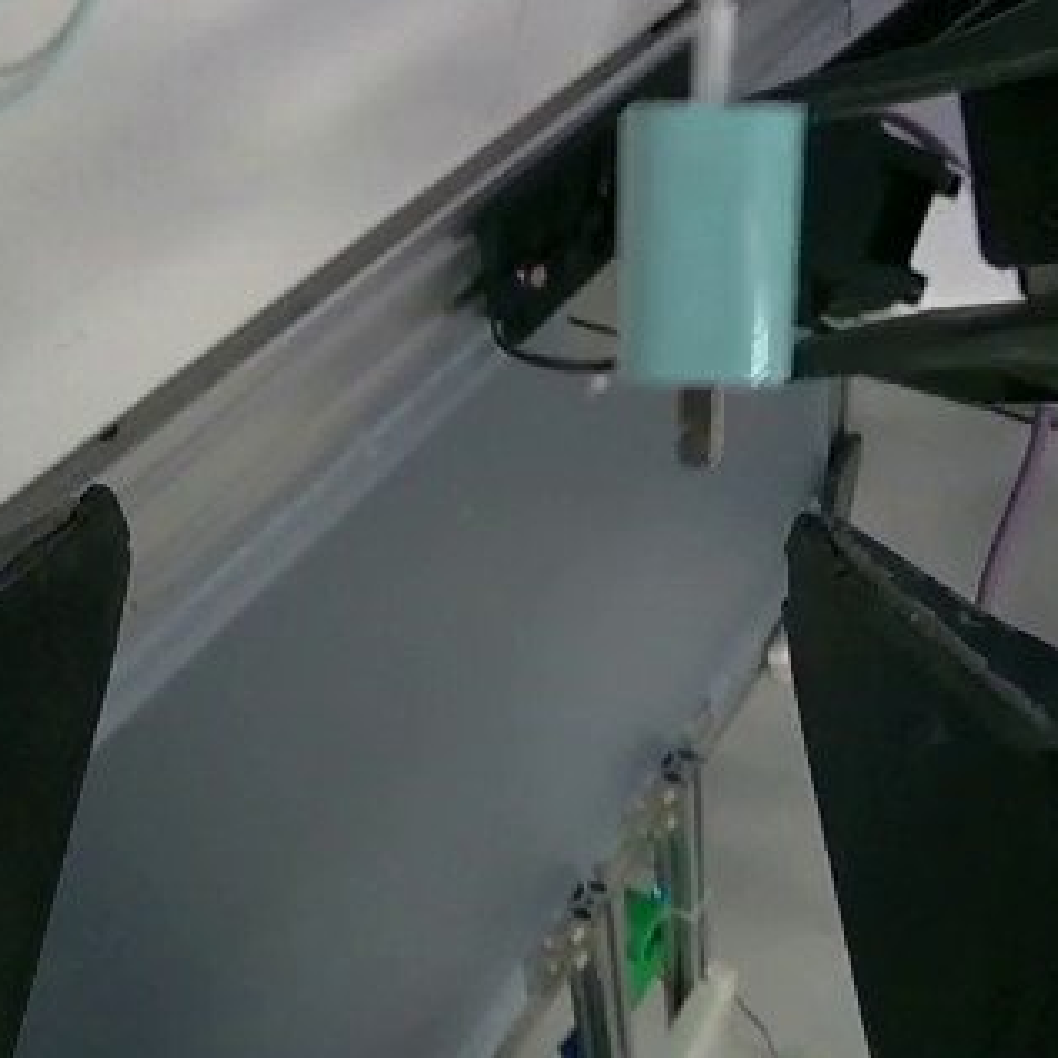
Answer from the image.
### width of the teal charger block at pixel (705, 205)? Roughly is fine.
3 centimetres.

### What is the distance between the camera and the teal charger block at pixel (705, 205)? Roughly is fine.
19 centimetres.

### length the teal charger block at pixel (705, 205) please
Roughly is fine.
4 centimetres.

